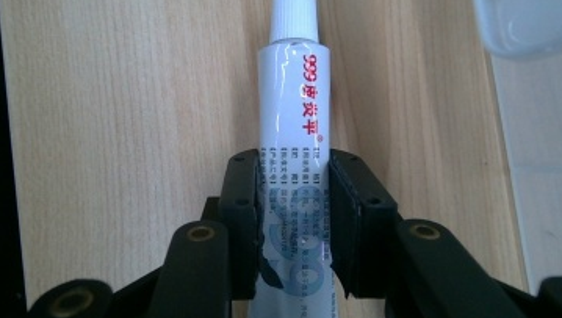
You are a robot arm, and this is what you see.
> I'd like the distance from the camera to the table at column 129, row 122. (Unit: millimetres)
112 millimetres
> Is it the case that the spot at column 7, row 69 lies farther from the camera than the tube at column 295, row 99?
yes
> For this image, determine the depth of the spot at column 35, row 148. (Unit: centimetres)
10.9 centimetres
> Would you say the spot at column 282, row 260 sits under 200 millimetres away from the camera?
yes
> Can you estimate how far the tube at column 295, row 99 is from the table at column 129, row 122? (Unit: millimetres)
62 millimetres
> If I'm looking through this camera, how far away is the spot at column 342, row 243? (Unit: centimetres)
7.7 centimetres
